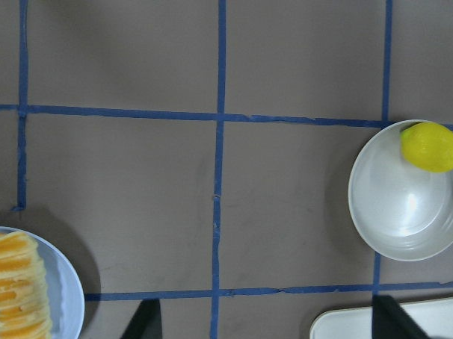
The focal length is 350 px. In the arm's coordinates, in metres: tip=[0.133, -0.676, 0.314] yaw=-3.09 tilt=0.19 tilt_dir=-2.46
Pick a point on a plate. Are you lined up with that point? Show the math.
Plate: pixel (65, 287)
Spot straight below the gripper: (212, 223)
Offset right in the picture ~ -0.188 m
Offset up in the picture ~ -0.075 m
Picture right, in the arm's axes = (cos(yaw), sin(yaw)) = (cos(-3.09), sin(-3.09)) = (-0.999, -0.052)
Picture up, in the arm's axes = (-sin(yaw), cos(yaw)) = (0.052, -0.999)
Move = offset right * picture right + offset up * picture up = -0.188 * (-0.999, -0.052) + (-0.075) * (0.052, -0.999) = (0.184, 0.085) m
Goal = tip + move = (0.133, -0.676) + (0.184, 0.085) = (0.317, -0.591) m
Distance to move = sqrt(0.184**2 + 0.085**2) = 0.203 m
Lined up (within 0.02 m)? 0.203 >= 0.02, so no
